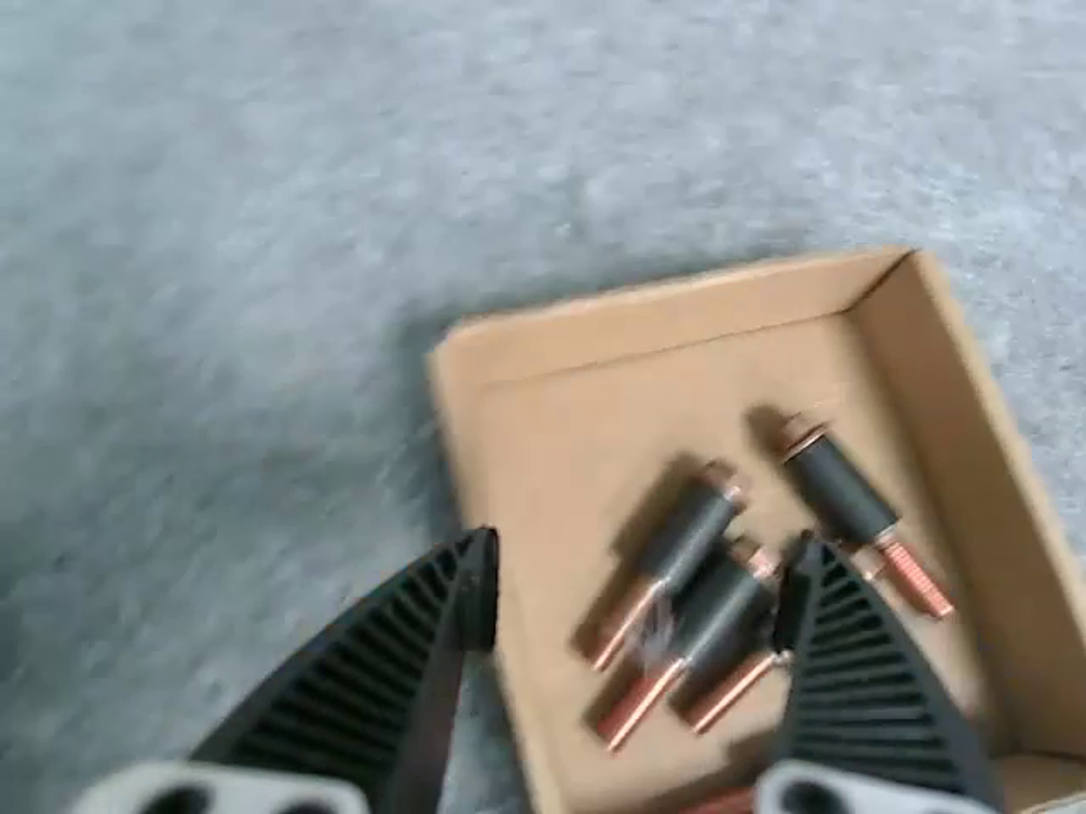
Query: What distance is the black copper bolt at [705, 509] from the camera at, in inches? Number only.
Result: 8.8
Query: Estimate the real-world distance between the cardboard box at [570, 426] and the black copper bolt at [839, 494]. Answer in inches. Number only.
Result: 3.3
